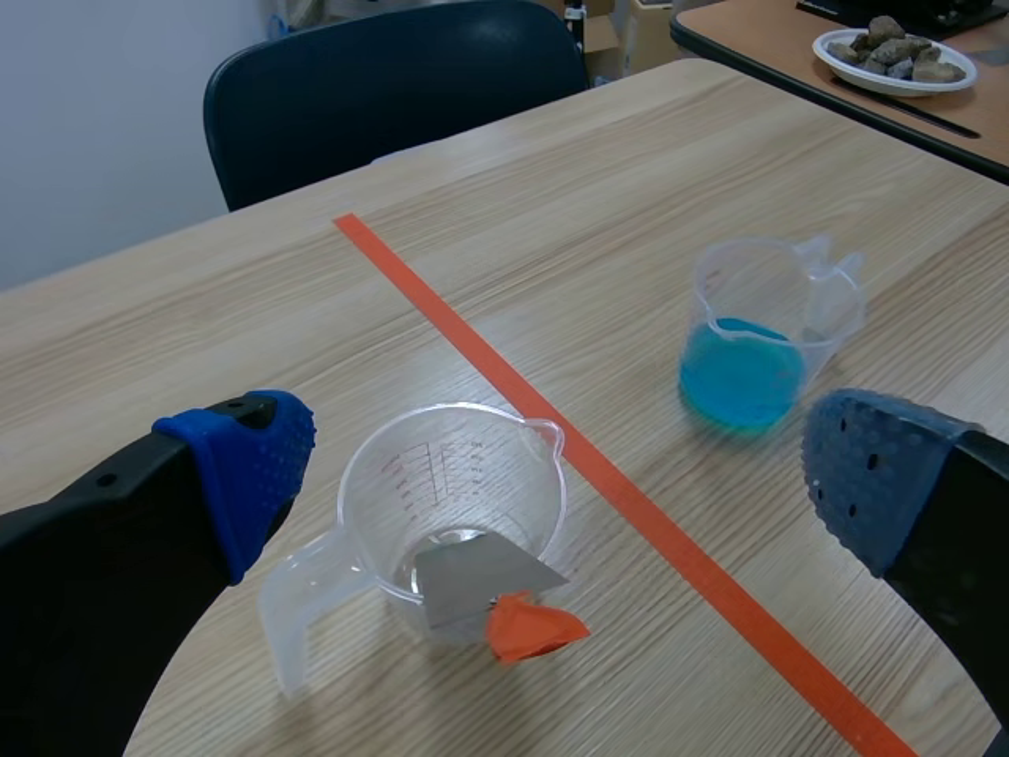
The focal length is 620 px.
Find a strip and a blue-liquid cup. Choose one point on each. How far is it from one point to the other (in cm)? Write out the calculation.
Strip: pixel (768, 637), depth ~ 30.3 cm
Blue-liquid cup: pixel (776, 308), depth ~ 40.7 cm
Difference across the image ~ 18.3 cm
Depth difference = 40.7 - 30.3 = 10.4 cm
Distance = sqrt(difference across the image**2 + depth difference**2) = sqrt(18.3**2 + 10.4**2) = 21.0 cm
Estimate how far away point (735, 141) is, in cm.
63.2
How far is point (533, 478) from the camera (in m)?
0.291
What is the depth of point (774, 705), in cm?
28.3
